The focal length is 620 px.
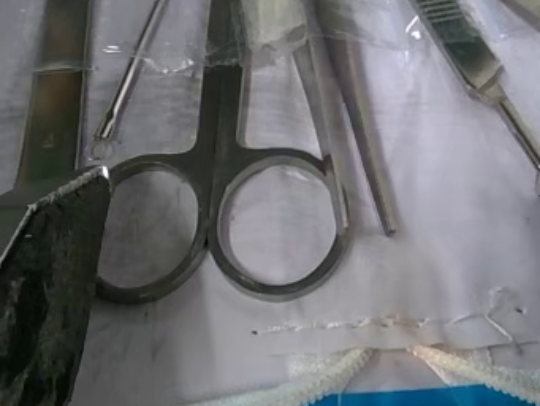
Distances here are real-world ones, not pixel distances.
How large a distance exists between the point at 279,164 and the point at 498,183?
0.036m

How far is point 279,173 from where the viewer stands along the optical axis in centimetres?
10.5

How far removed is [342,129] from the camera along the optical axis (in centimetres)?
10.8

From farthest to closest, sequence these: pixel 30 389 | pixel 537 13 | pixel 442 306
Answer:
pixel 537 13 → pixel 442 306 → pixel 30 389

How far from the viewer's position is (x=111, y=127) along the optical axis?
0.358ft

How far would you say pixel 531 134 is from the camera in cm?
10.6

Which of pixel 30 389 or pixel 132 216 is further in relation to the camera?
pixel 132 216

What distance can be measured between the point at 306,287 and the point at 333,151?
0.025 meters

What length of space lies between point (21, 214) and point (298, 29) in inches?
2.75

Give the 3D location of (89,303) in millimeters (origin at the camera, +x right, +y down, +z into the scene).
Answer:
(-24, 13, 85)

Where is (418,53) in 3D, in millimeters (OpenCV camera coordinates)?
(28, -28, 116)

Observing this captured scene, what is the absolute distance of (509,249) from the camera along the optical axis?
9.5cm

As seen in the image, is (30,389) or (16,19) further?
(16,19)

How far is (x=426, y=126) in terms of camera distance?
0.353 feet

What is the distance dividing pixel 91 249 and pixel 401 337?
0.045m

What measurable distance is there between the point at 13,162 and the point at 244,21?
0.167 feet

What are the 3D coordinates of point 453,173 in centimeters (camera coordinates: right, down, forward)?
(3.0, -0.5, 10.3)

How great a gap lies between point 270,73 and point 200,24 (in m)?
0.020

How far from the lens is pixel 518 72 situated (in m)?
0.114

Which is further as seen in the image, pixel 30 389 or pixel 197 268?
pixel 197 268

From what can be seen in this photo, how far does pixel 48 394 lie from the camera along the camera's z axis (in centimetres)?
7.2

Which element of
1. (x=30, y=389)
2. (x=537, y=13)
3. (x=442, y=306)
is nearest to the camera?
(x=30, y=389)

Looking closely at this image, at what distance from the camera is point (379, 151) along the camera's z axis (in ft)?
0.348
